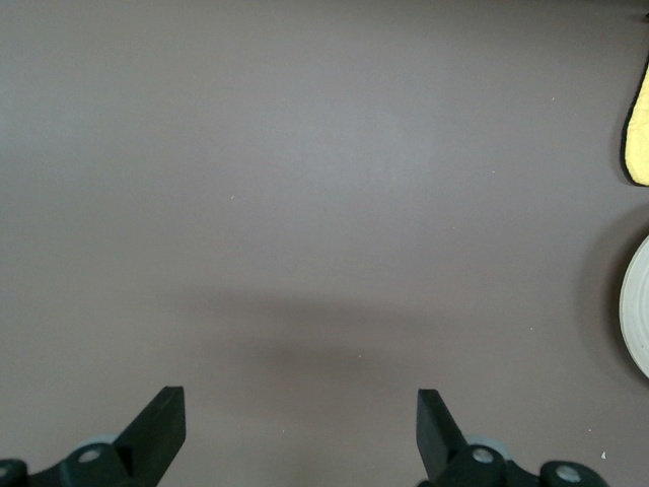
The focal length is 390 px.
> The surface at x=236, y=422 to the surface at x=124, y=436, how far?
20.6 in
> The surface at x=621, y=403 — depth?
22.7 in
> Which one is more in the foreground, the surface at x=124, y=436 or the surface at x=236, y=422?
the surface at x=124, y=436
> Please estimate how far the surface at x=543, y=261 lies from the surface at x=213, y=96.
20.6 in
